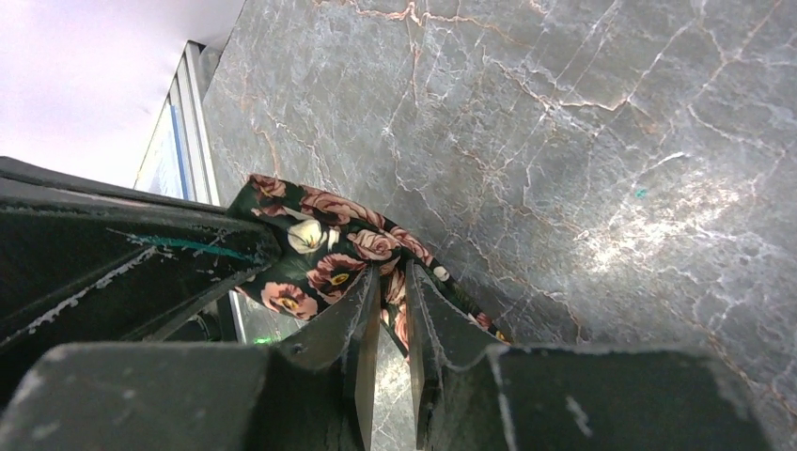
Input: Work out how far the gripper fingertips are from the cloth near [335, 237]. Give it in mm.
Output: 26
